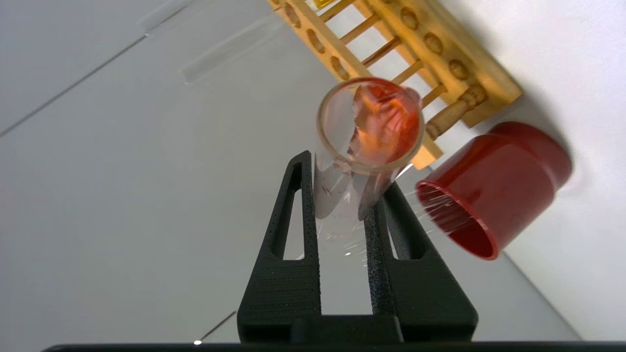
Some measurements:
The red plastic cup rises 9.2 cm from the table.
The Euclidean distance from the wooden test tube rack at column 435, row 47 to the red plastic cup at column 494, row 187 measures 12.3 cm.
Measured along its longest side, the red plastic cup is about 11.4 cm.
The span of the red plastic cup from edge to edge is 7.4 cm.
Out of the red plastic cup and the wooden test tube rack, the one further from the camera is the wooden test tube rack.
